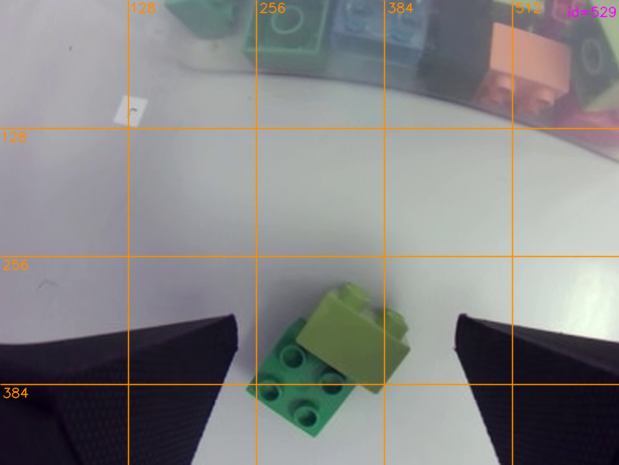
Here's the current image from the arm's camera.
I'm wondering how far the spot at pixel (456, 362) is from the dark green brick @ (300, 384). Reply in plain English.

The distance from the dark green brick @ (300, 384) to the spot at pixel (456, 362) is 2.4 inches.

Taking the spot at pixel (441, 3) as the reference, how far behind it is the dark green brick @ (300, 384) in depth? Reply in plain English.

Relative to the spot at pixel (441, 3), the dark green brick @ (300, 384) is further back by 2.1 inches.

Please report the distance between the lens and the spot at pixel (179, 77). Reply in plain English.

Seen from the camera, the spot at pixel (179, 77) lies at a depth of 6.6 inches.

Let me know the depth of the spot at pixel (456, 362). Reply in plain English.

The depth at the spot at pixel (456, 362) is 5.3 inches.

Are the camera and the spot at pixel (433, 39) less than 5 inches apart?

Yes

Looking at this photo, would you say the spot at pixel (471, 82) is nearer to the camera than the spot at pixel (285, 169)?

Yes

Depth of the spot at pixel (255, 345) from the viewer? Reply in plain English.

The z-distance from the camera to the spot at pixel (255, 345) is 5.9 inches.

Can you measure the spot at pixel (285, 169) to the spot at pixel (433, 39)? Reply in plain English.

From the spot at pixel (285, 169) to the spot at pixel (433, 39) it is 3.2 inches.

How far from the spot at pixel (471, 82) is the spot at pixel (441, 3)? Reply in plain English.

The direct distance between the spot at pixel (441, 3) and the spot at pixel (471, 82) works out to 1.8 inches.

